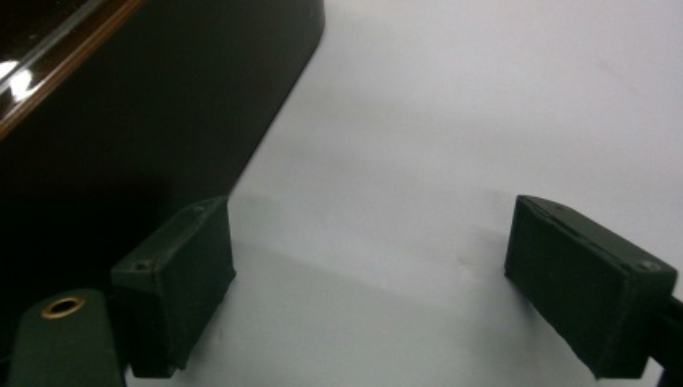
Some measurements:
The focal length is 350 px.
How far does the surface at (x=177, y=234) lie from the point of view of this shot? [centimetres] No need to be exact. 7
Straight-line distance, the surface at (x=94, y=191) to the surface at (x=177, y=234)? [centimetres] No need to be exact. 3
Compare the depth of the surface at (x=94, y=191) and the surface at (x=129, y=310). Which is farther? surface at (x=94, y=191)
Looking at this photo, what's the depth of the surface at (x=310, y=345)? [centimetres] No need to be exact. 11
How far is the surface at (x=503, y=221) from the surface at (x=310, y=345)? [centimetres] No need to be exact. 8
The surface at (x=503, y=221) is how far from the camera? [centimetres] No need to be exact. 13
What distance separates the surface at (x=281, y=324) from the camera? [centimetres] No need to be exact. 12
